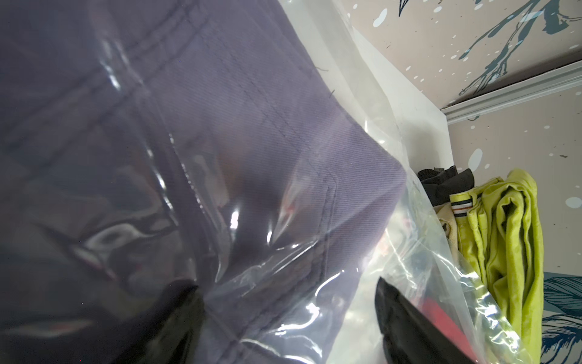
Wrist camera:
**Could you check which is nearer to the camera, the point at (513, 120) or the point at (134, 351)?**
The point at (134, 351) is in front.

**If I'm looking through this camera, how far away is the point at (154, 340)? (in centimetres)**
Approximately 6.4 cm.

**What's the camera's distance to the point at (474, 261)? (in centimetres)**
Around 26.9 cm.

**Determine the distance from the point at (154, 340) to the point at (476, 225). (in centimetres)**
I get 35.2 cm.

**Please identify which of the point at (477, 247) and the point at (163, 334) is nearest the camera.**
It's the point at (163, 334).

